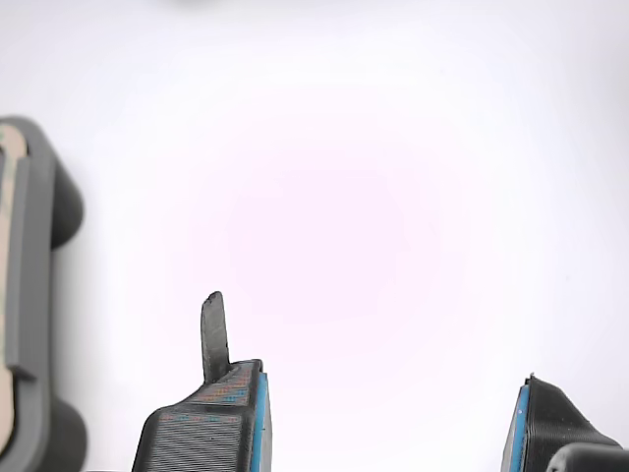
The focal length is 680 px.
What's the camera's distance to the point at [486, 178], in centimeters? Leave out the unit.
32.3
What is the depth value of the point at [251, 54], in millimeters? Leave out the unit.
360
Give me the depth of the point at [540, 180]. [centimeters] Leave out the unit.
32.2
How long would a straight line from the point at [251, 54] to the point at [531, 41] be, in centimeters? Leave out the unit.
16.2
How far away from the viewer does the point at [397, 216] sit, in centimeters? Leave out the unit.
31.5
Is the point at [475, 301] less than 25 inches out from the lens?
yes
